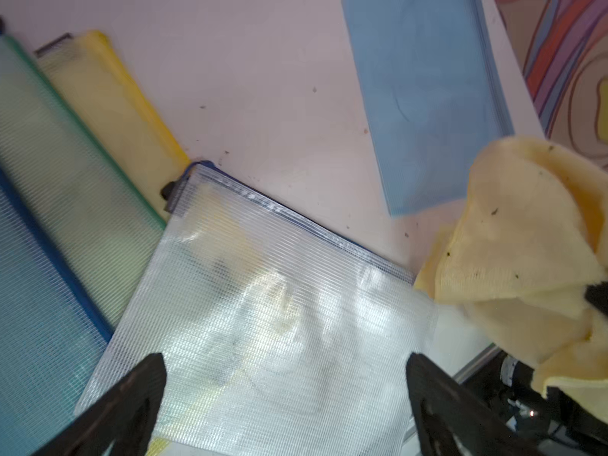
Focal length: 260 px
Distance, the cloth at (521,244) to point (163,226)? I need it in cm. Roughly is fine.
33cm
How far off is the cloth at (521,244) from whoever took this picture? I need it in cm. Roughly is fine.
24cm
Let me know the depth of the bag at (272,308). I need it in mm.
273mm
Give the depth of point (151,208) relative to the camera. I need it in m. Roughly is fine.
0.24m
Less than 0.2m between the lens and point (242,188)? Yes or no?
no
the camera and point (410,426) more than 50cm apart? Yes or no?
no
